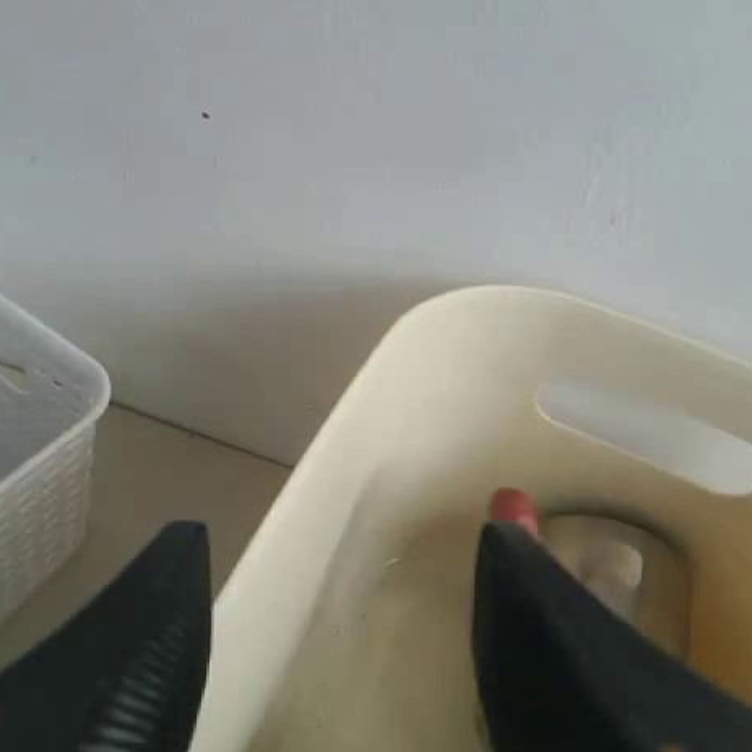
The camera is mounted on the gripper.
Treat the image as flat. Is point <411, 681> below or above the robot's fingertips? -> In the image, point <411, 681> is below the robot's fingertips.
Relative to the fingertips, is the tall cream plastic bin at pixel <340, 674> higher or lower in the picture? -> In the picture, the tall cream plastic bin at pixel <340, 674> appears lower than the fingertips.
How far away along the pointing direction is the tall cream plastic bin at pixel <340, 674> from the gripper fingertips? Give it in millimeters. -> About 138 millimeters, forward only.
